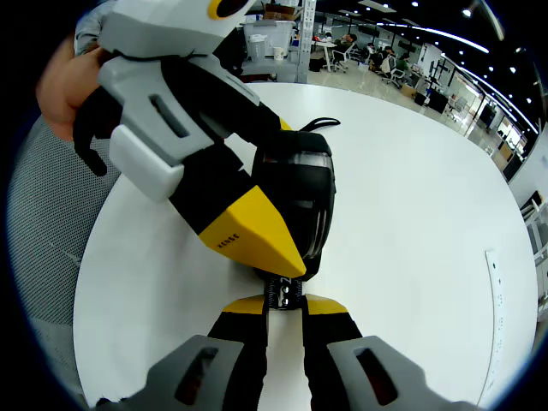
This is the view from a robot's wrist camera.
From where the picture was taken, the spot at (x=315, y=218) is about 3 inches away.
Judging by eye, the spot at (x=130, y=271) is 5 inches from the camera.
The direct distance between the spot at (x=130, y=271) and the spot at (x=315, y=218) works out to 7 inches.
Checking the spot at (x=372, y=207) against the spot at (x=356, y=130), the one with less depth is the spot at (x=372, y=207).
The spot at (x=321, y=217) lies at roughly 3 inches from the camera.
Looking at the spot at (x=297, y=64) and the spot at (x=138, y=235), the camera sits closer to the spot at (x=138, y=235).
A straight line from the spot at (x=356, y=130) to the spot at (x=372, y=207) would be 6 inches long.
